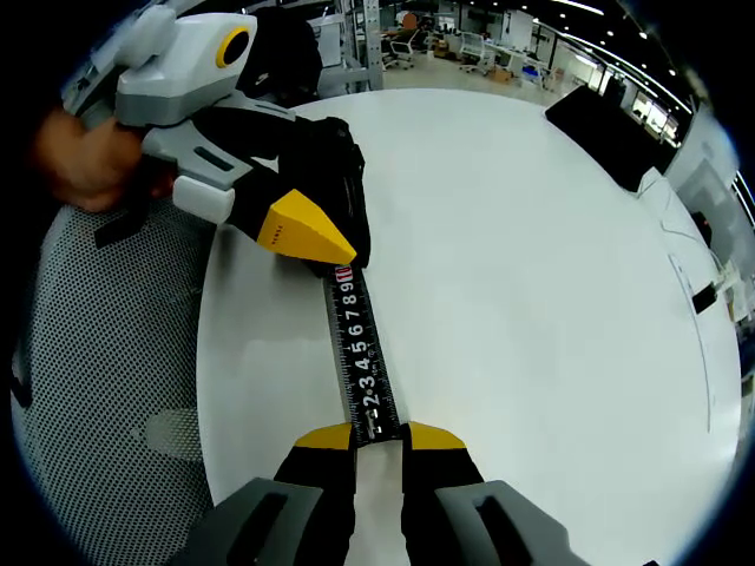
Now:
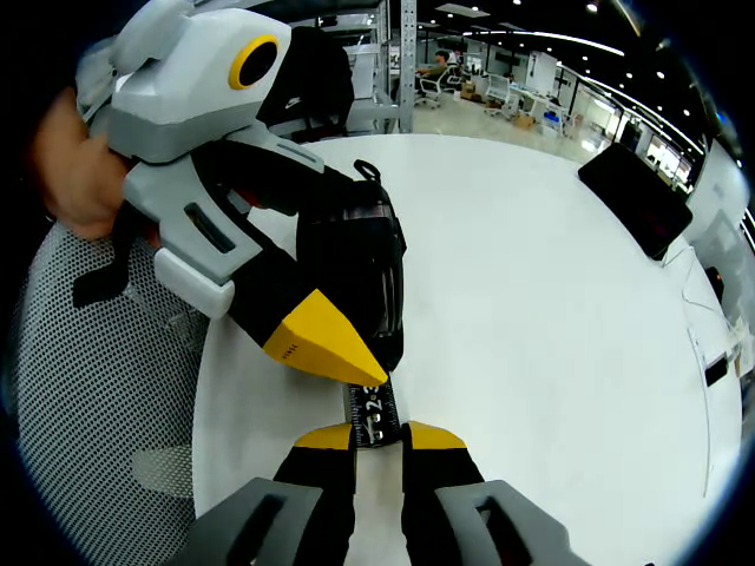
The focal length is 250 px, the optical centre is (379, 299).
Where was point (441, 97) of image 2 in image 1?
[414, 57]
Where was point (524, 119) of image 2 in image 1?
[501, 74]
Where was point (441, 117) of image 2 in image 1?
[415, 76]
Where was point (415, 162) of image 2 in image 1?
[384, 113]
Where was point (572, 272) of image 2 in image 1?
[539, 194]
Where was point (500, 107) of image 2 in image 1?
[476, 64]
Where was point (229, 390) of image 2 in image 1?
[231, 319]
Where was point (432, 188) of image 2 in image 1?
[400, 132]
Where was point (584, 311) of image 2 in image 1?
[553, 226]
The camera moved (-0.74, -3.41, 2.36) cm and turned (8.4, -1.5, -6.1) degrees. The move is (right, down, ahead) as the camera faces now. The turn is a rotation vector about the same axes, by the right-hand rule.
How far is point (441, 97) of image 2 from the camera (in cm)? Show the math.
Match in image 1: (414, 57)
Lens distortion: too large to triangulate
Estimated depth ≈ 284.2 cm
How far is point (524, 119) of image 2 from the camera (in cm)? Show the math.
Match in image 1: (501, 74)
Lens distortion: too large to triangulate
Estimated depth ≈ 236.4 cm
